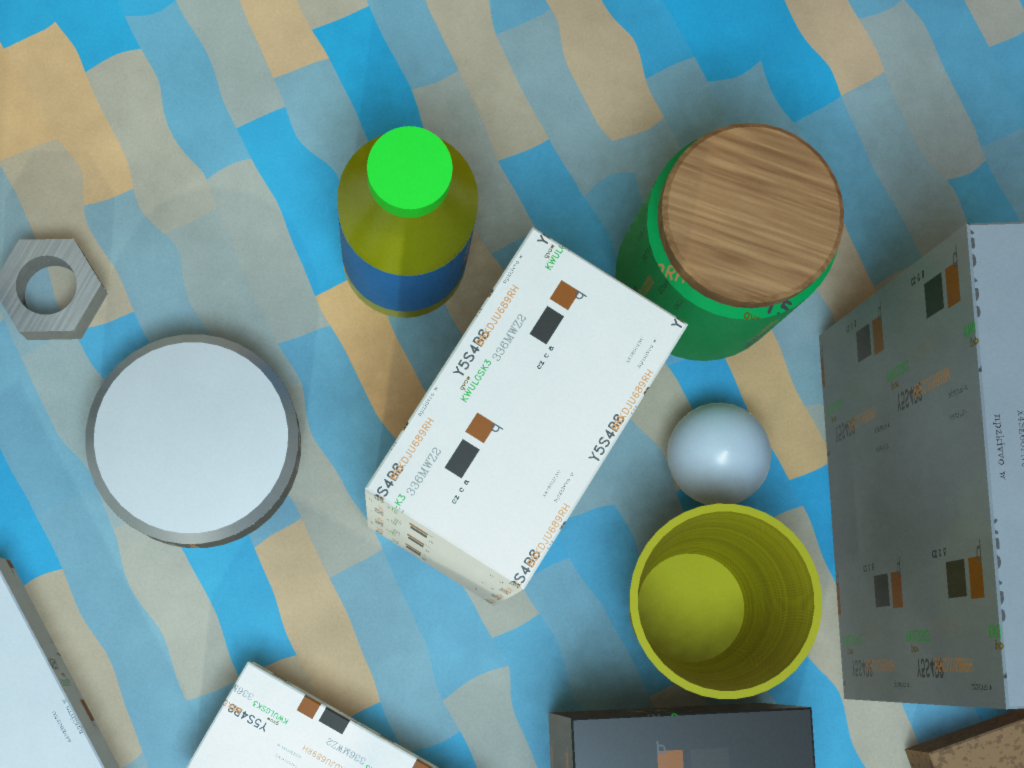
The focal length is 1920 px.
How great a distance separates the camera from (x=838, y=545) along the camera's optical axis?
0.80 metres

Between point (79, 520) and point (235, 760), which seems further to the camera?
point (79, 520)

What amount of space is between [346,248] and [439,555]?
12.6cm

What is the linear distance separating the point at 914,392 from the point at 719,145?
0.378 feet

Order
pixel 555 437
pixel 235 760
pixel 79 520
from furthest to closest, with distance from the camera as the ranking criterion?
1. pixel 79 520
2. pixel 235 760
3. pixel 555 437

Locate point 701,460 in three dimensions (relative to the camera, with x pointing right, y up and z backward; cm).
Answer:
(7.7, -3.1, -77.4)

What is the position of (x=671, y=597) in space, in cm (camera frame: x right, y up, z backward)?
(6.7, -8.9, -80.0)

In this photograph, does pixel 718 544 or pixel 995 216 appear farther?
pixel 995 216

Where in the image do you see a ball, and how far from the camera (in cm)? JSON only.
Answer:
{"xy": [719, 454], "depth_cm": 77.2}

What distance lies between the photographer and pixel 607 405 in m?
0.64

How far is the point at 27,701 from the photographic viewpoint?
0.74 metres

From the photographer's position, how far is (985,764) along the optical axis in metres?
0.77

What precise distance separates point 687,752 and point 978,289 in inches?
8.07

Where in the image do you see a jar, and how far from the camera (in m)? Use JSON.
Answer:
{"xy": [734, 236], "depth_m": 0.702}

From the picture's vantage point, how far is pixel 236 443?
0.77 meters

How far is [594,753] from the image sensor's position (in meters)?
0.70

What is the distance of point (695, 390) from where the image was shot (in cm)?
81.8

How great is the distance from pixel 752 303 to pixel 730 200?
3.9cm

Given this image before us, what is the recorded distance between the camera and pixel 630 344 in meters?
0.65
